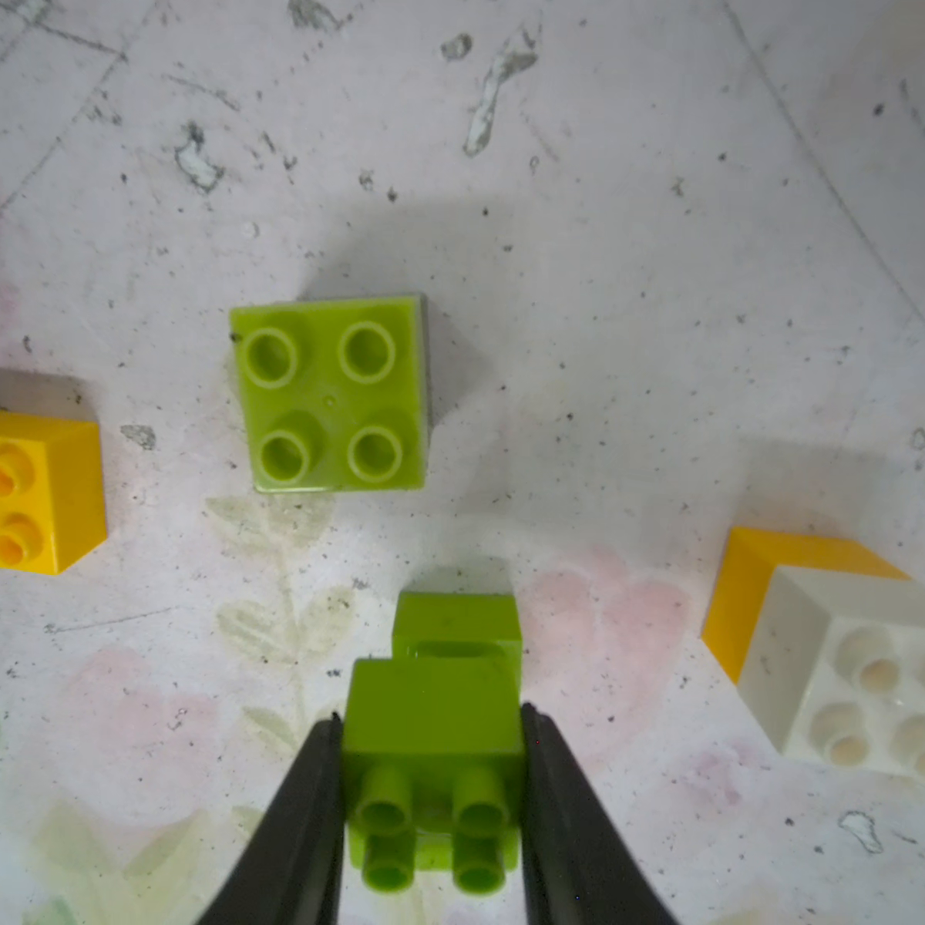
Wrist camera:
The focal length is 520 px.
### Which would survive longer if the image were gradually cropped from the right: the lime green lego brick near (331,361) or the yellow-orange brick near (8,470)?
The yellow-orange brick

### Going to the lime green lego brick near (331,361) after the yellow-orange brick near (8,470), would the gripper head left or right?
Right

